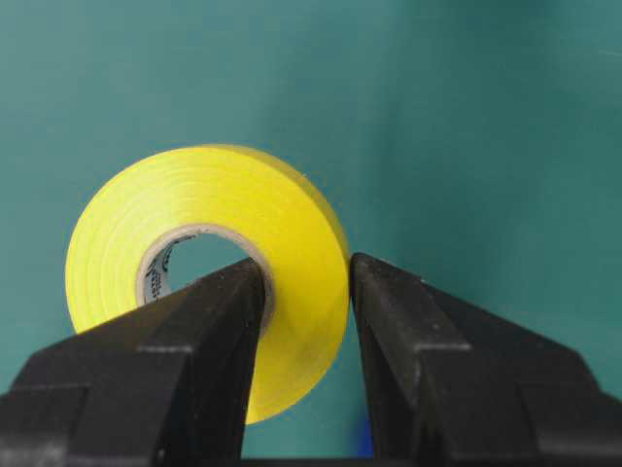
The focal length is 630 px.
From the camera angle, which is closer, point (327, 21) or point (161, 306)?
point (161, 306)

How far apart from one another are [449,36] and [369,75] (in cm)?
3.6

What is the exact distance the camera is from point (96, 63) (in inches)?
9.36

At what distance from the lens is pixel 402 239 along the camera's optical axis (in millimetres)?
242

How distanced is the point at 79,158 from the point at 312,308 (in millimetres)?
126

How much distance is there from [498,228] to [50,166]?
0.171m

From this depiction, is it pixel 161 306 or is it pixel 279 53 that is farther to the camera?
pixel 279 53

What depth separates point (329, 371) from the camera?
9.25 inches

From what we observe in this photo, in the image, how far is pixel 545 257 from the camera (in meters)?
0.247

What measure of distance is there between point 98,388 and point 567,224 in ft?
0.713

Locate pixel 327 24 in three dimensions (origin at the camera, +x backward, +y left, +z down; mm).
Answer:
(-247, -8, -85)

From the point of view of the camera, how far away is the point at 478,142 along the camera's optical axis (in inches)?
9.76

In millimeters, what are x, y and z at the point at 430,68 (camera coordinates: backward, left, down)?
(-249, -49, -69)

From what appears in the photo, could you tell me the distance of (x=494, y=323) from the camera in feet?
0.306

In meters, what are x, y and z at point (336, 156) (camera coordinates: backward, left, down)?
(-0.243, -0.012, -0.033)

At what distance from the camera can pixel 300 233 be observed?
15.2 cm

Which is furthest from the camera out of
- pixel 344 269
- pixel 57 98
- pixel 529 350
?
pixel 57 98

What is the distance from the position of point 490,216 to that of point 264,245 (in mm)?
125

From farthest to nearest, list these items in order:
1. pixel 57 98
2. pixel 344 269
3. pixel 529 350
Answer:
pixel 57 98 → pixel 344 269 → pixel 529 350

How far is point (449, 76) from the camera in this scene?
0.818 feet

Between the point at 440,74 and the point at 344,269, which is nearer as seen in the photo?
the point at 344,269

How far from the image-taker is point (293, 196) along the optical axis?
0.491 feet

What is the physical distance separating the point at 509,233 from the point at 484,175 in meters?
0.025
